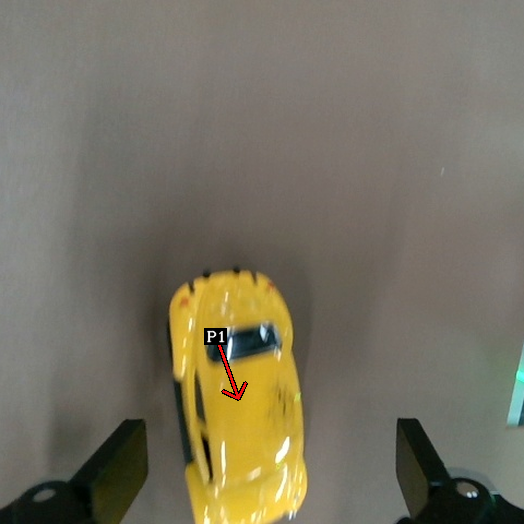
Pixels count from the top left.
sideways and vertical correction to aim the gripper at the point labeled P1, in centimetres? 1cm left / 2cm up.
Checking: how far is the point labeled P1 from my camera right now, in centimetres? 14cm.
